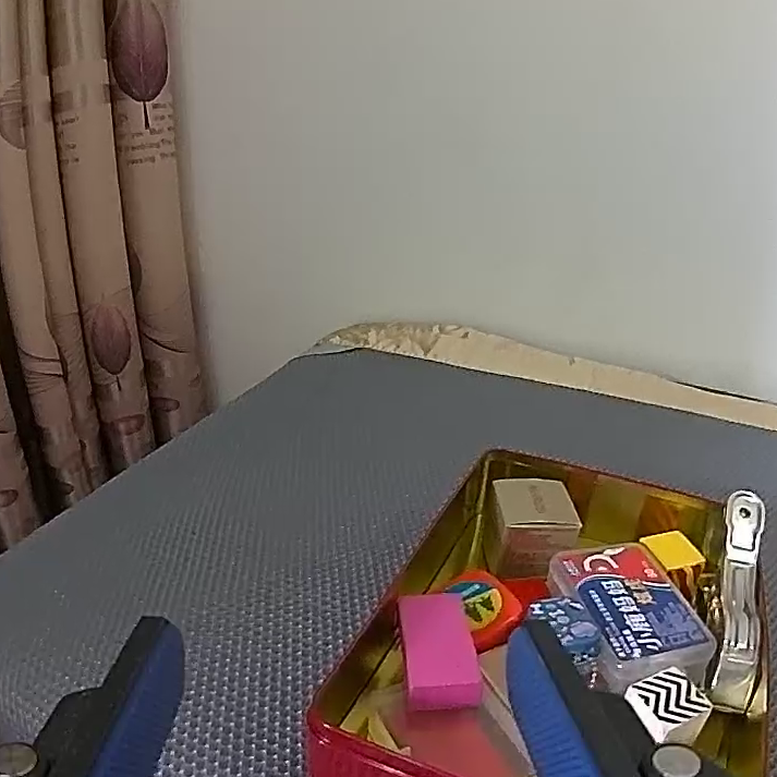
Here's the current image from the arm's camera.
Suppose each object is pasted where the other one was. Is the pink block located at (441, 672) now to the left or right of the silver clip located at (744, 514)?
Right.
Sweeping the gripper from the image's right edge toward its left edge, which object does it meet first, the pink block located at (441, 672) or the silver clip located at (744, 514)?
The silver clip.
